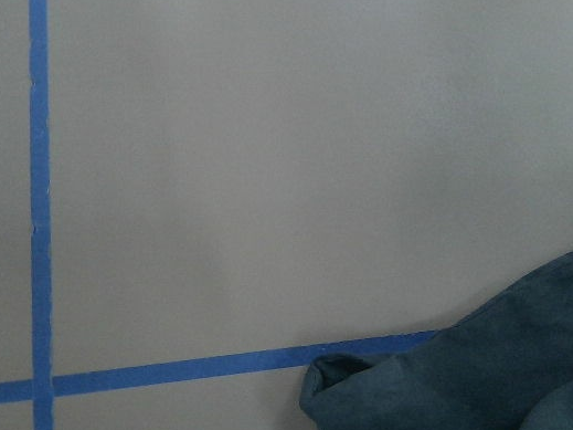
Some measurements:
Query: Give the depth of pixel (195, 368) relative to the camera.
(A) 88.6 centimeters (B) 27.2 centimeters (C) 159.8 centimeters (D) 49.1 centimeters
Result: B
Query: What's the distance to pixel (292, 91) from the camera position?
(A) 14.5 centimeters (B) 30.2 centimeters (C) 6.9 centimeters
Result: B
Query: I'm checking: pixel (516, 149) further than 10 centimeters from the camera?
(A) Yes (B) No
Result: A
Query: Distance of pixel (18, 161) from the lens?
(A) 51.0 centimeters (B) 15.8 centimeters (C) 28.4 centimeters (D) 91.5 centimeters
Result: C
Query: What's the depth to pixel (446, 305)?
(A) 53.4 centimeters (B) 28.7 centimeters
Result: B
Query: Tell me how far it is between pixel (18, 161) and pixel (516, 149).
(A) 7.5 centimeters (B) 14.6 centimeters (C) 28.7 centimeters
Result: C
